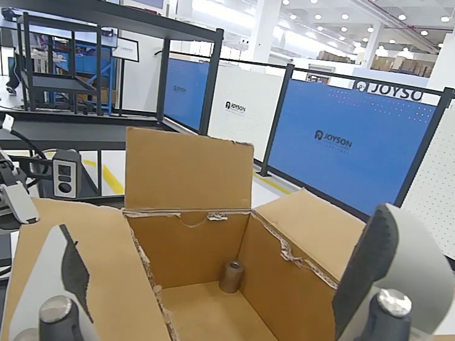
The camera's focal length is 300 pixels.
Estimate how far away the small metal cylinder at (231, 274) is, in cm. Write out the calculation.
Real span ~ 6.0 cm
Opposite edges: (226, 292), (236, 260)
Apparent span = sqrt((236 - 226)**2 + (292 - 260)**2) = 34 px
Distance = focal length * real span / apparent span = 300 * 6.0 / 34 = 52.9 cm
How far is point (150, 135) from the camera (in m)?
0.447
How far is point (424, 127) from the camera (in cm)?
210.7
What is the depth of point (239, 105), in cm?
346.5
